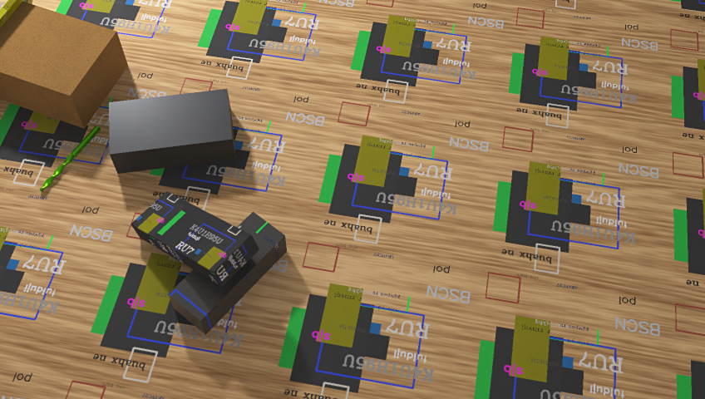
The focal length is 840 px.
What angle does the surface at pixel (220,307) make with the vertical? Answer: 1 deg
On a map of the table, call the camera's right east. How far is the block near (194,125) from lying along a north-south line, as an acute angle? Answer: 80 deg
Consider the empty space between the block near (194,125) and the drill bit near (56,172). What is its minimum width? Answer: 1.5 cm
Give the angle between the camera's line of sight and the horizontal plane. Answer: 58 deg
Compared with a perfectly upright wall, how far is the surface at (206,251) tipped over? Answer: 68 deg
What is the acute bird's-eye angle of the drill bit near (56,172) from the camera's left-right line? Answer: 60 deg
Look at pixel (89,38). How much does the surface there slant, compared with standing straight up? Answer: 90 deg
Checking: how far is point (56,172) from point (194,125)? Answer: 13.2 cm
